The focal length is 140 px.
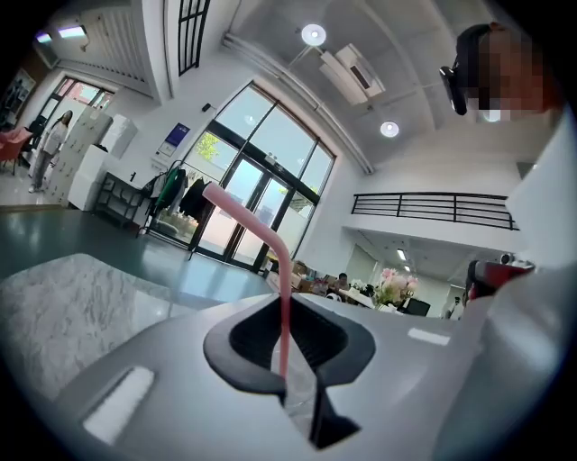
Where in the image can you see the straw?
[284, 297]

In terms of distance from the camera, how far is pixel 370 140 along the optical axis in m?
4.30

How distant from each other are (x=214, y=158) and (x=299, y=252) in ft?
10.74

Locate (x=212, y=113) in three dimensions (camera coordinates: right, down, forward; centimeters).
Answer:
(-152.3, -237.5, 210.2)

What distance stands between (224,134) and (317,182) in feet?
9.84

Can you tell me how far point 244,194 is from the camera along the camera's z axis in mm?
3081

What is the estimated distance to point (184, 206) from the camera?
205.3 centimetres

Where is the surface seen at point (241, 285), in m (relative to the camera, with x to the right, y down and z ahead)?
(-0.815, 1.055, 2.296)

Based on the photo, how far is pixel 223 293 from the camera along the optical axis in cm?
173.0

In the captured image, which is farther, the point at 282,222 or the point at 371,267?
the point at 371,267

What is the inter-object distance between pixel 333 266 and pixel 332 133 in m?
4.54

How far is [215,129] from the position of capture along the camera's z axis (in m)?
2.41

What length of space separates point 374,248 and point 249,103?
7.72 m

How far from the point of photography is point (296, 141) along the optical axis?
3624 mm

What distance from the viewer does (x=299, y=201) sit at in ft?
12.91

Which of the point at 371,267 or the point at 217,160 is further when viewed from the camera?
the point at 371,267

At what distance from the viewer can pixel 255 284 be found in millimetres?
2658

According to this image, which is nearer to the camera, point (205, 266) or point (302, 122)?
point (205, 266)
